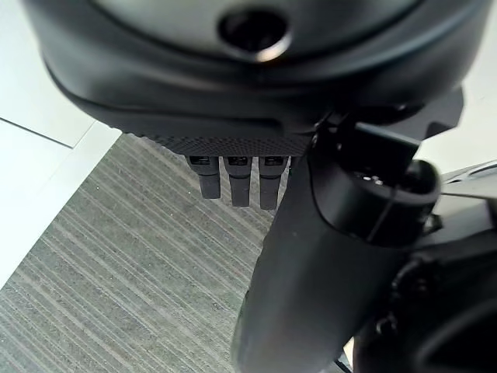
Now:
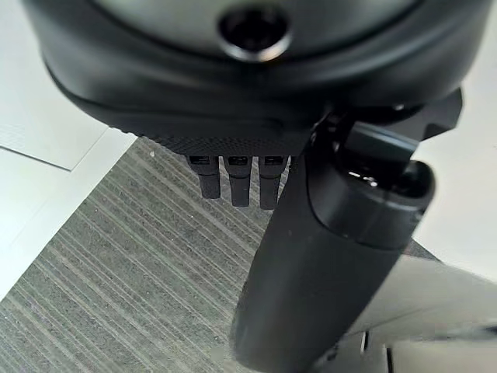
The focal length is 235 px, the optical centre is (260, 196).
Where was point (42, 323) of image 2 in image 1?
[51, 295]
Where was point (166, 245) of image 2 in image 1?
[166, 220]
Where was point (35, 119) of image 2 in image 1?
[36, 95]
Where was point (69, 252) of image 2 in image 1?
[74, 228]
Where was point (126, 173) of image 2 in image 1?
[125, 152]
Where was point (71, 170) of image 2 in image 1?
[73, 147]
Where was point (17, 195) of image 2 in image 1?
[22, 170]
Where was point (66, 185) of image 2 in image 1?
[68, 162]
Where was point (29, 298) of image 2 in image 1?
[37, 272]
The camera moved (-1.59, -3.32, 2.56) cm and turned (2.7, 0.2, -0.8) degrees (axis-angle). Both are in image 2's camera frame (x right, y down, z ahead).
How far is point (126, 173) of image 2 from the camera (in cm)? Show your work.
In image 1: (125, 152)
Lens distortion: small
Corrected for the turn = (125, 152) rotated by (-2.7, -0.2, 0.8) degrees = (126, 161)
Parallax in y = 161 - 173 = -12 px
Pixels from centre = 161 - 196 = -35 px
Depth = (focal length * move down - pixels from centre * move ahead) / parallax = (235 * (-3.32) - (-35) * 2.56) / (-12) = (-780.2 - (-89.6)) / (-12) = -690.6 / (-12) = 57.6 cm
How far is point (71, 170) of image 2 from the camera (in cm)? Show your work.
In image 1: (73, 147)
Lens distortion: small
Corrected for the turn = (73, 147) rotated by (-2.7, -0.2, 0.8) degrees = (74, 156)
Parallax in y = 156 - 170 = -14 px
Pixels from centre = 156 - 196 = -40 px
Depth = (focal length * move down - pixels from centre * move ahead) / parallax = (235 * (-3.32) - (-40) * 2.56) / (-14) = (-780.2 - (-102.4)) / (-14) = -677.8 / (-14) = 48.4 cm
